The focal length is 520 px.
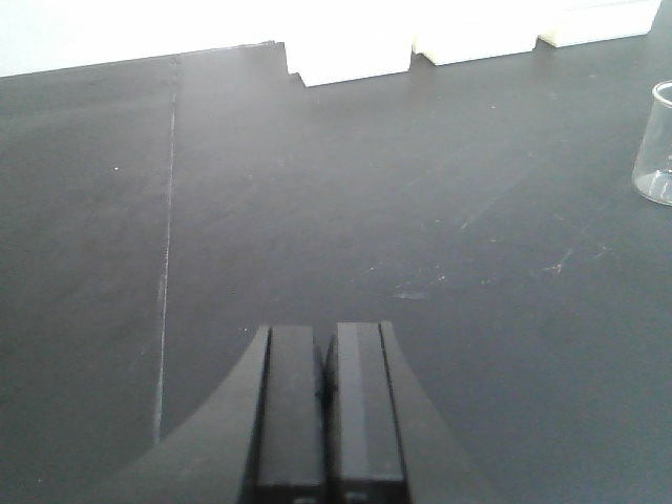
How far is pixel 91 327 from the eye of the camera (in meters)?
0.321

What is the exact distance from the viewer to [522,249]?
35.0 cm

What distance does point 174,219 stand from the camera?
409mm

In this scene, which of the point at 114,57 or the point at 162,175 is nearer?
the point at 162,175

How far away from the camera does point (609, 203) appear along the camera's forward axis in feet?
1.261

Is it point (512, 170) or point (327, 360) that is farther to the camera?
point (512, 170)

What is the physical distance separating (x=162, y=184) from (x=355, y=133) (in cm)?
18.6

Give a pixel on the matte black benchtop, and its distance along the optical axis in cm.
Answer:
[420, 231], 37.5 cm

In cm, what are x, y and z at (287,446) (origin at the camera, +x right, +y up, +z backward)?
(-0.6, -3.3, -8.0)

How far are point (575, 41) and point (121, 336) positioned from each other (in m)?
0.620

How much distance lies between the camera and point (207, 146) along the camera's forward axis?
1.660ft

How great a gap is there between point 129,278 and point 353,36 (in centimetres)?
35.9

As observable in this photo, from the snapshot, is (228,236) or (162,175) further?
(162,175)

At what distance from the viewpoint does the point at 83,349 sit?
0.307 meters

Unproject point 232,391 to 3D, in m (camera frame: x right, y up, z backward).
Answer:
(-0.015, -0.027, -0.087)

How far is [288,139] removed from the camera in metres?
0.507

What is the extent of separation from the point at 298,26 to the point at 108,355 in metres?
0.392

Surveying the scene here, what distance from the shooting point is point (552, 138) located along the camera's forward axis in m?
0.468
